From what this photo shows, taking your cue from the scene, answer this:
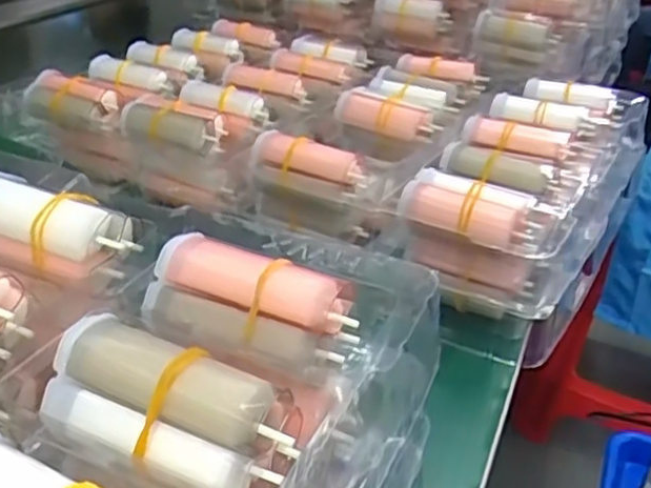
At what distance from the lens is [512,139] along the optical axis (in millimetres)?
444

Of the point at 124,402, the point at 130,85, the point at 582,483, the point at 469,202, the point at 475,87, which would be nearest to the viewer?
the point at 124,402

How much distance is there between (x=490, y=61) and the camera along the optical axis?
24.55 inches

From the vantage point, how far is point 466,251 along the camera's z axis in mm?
369

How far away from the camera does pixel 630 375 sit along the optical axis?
1503 millimetres

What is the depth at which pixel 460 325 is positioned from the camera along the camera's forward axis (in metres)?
0.381

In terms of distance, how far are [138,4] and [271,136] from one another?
1.532 m

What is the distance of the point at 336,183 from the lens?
38.5 cm

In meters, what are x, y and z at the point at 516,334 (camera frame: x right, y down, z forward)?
(0.100, 0.047, 0.372)

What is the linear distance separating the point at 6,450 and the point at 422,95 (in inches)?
15.61

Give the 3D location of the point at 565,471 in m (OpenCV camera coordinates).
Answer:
(0.398, 0.378, 1.186)

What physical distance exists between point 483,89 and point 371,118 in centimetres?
14.5

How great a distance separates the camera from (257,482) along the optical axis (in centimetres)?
18.2

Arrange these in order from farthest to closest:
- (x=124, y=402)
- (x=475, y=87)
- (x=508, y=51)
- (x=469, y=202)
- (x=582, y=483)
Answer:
(x=582, y=483)
(x=508, y=51)
(x=475, y=87)
(x=469, y=202)
(x=124, y=402)

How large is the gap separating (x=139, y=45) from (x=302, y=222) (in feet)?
0.785

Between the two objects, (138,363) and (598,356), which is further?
(598,356)

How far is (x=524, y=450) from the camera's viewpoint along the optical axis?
1.218 metres

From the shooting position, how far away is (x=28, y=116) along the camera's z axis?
1.566 ft

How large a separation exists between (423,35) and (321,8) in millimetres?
97

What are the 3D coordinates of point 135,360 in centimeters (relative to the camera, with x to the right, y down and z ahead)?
(-5.2, 3.2, 19.2)

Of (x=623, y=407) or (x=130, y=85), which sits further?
(x=623, y=407)

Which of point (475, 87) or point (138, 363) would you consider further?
point (475, 87)

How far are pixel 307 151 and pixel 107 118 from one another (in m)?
0.157
